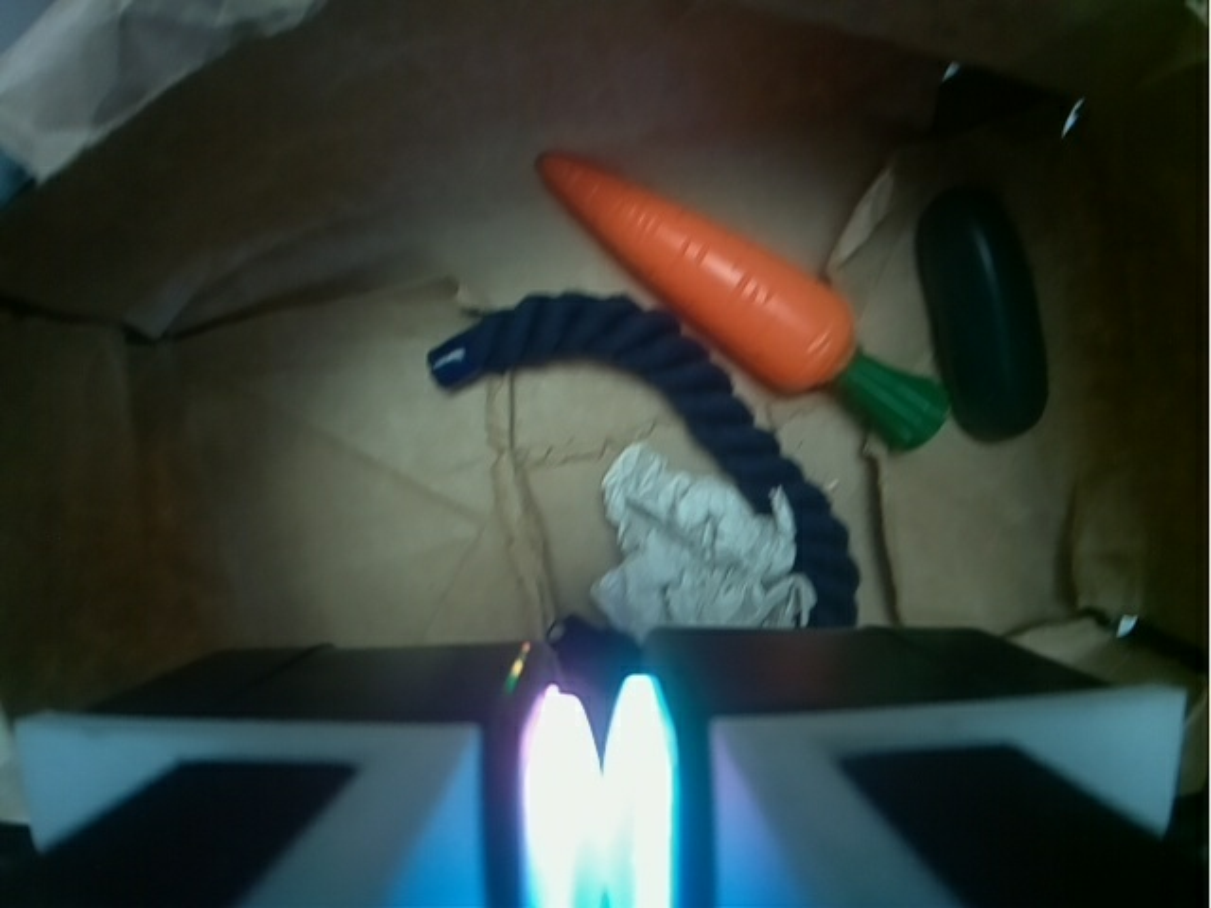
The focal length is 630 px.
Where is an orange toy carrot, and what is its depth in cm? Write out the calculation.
Position in the image: (776, 320)
Endpoints: (539, 163), (938, 429)
Size in the image = sqrt((938 - 539)^2 + (429 - 163)^2) = 480 px
Physical size: about 13.3 cm
Depth = focal length * physical size / size in the image = 630 * 13.3 / 480 = 17.5 cm
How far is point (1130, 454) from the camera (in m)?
0.170
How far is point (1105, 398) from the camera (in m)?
0.174
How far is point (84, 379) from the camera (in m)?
0.144
